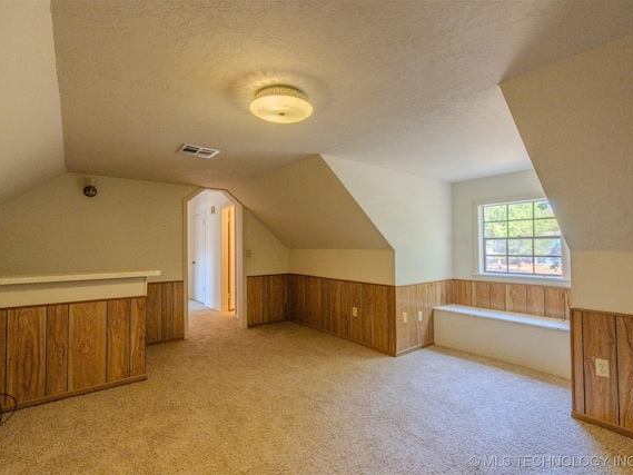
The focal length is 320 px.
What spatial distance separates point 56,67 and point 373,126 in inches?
76.9

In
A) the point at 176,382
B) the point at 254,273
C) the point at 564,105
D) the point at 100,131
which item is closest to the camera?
the point at 564,105

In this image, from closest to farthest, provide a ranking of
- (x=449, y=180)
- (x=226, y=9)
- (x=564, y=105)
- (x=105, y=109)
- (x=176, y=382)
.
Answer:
1. (x=226, y=9)
2. (x=564, y=105)
3. (x=105, y=109)
4. (x=176, y=382)
5. (x=449, y=180)

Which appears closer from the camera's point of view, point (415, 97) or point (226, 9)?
point (226, 9)

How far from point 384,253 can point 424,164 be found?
3.75ft

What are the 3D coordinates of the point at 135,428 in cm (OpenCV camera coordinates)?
(-128, 135, 223)

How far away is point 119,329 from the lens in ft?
9.78

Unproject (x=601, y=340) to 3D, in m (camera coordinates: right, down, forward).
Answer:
(2.05, 0.74, 2.26)

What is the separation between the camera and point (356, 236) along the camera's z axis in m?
4.01

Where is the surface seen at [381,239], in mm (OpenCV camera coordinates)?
(770, 26, 3754)

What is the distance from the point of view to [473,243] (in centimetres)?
432

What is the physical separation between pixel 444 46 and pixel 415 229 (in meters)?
2.77

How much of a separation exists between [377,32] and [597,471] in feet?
8.63

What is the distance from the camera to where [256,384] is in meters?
2.96

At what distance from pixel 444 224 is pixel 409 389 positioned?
2437 millimetres

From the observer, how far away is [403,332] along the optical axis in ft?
12.5

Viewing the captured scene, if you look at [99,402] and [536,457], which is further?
[99,402]

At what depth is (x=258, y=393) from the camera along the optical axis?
2783 mm

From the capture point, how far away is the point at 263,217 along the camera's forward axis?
16.8ft

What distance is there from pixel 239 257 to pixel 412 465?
12.8 feet

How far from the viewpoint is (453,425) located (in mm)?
2256

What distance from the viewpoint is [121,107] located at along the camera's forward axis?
6.83 feet
